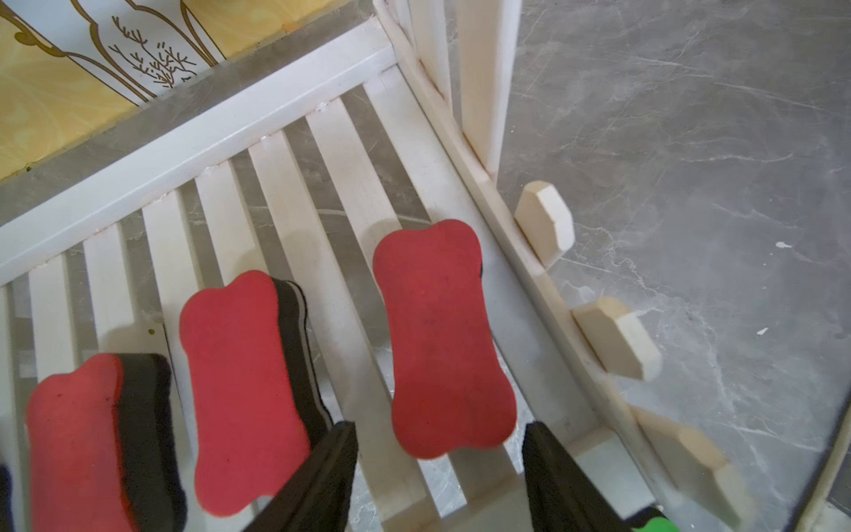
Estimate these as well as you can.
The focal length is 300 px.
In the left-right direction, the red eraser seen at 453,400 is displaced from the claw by 0.2 in right.
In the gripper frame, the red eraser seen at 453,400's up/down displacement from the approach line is 0.5 in up.
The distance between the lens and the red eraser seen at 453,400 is 3.7 in.
